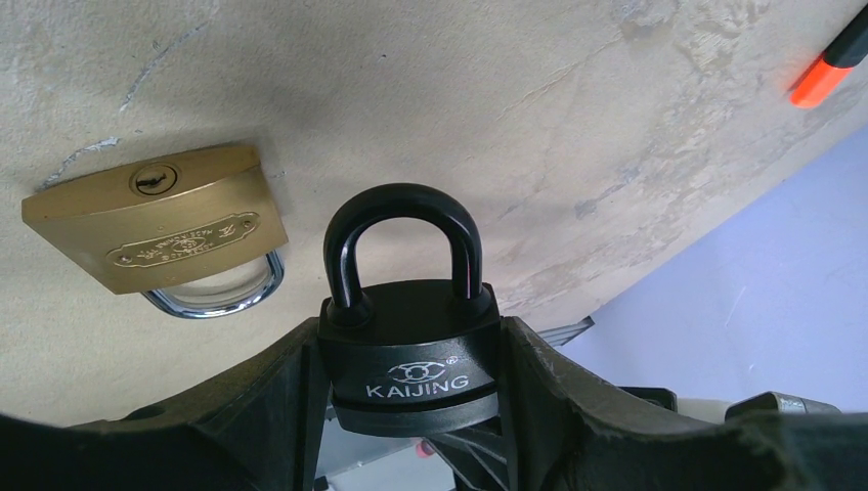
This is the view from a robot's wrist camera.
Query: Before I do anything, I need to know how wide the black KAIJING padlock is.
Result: I'd estimate 5.1 cm.
